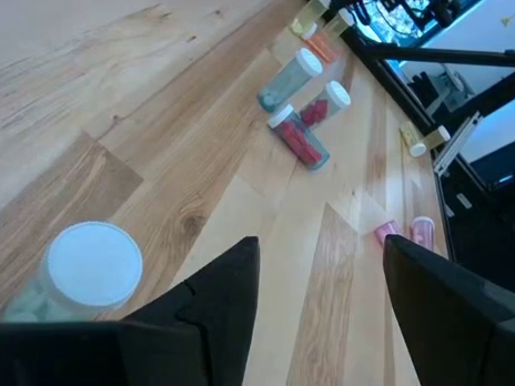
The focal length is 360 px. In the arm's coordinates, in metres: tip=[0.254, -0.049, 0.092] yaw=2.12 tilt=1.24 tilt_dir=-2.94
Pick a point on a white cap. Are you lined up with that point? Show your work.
White cap: at (305, 58)
Going straight down, the gripper lands at: (150, 340)
Error right in the picture ≈ 0.042 m
Error up in the picture ≈ 0.230 m
Picture right, in the arm's axes = (cos(yaw), sin(yaw)) = (cos(2.12), sin(2.12)) = (-0.522, 0.853)
Picture up, in the arm's axes = (-sin(yaw), cos(yaw)) = (-0.853, -0.522)
Move = error right × picture right + error up × picture up = 0.042 × (-0.522, 0.853) + 0.230 × (-0.853, -0.522) = (-0.218, -0.084) m
Goal = tip + move = (0.254, -0.049) + (-0.218, -0.084) = (0.036, -0.133) m
Distance to move = √((-0.218)² + (-0.084)²) = 0.234 m
Lined up (within 0.02 m)? 0.234 ≥ 0.02, so no
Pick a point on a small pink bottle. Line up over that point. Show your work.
Small pink bottle: at (422, 224)
Going straight down, the gripper lands at: (150, 340)
Error right in the picture ≈ 0.286 m
Error up in the picture ≈ 0.203 m
Picture right, in the arm's axes = (cos(yaw), sin(yaw)) = (cos(2.12), sin(2.12)) = (-0.522, 0.853)
Picture up, in the arm's axes = (-sin(yaw), cos(yaw)) = (-0.853, -0.522)
Move = error right × picture right + error up × picture up = 0.286 × (-0.522, 0.853) + 0.203 × (-0.853, -0.522) = (-0.322, 0.138) m
Goal = tip + move = (0.254, -0.049) + (-0.322, 0.138) = (-0.068, 0.089) m
Distance to move = √((-0.322)² + 0.138²) = 0.350 m
Lined up before moving (within 0.02 m)? 0.350 ≥ 0.02, so no
